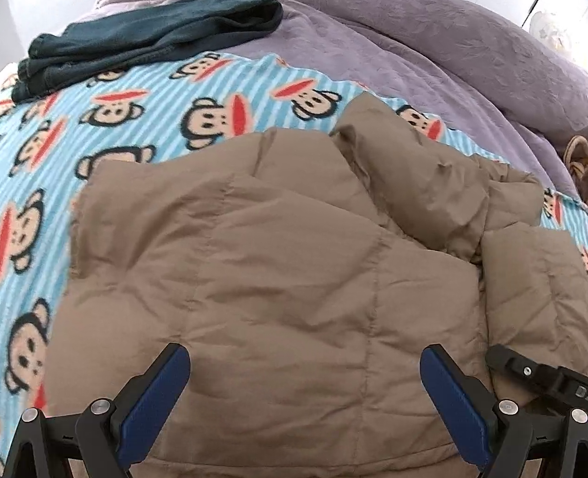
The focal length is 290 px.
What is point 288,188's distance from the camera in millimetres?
180

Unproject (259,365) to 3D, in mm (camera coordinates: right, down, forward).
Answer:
(-17, 60, 125)

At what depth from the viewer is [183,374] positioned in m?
0.101

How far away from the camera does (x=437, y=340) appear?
15.5 centimetres

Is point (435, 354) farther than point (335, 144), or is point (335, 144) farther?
point (335, 144)

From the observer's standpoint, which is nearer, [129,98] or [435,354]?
[435,354]

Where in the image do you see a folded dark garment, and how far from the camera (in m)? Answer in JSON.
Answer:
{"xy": [148, 44], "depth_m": 0.309}

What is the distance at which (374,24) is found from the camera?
0.458m

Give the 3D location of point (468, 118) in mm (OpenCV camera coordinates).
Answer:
(290, -211, 388)

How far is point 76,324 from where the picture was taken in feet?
0.410

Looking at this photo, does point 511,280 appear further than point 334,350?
Yes

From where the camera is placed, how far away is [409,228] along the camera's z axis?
0.678 feet

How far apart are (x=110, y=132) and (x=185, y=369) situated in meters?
0.249

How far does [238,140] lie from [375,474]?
9.47 inches

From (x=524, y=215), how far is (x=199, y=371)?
29.4cm

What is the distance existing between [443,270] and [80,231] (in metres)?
0.244

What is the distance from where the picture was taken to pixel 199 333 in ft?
0.417

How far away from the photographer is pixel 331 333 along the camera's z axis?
0.471ft

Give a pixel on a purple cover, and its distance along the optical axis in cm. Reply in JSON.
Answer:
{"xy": [418, 34], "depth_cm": 43.6}
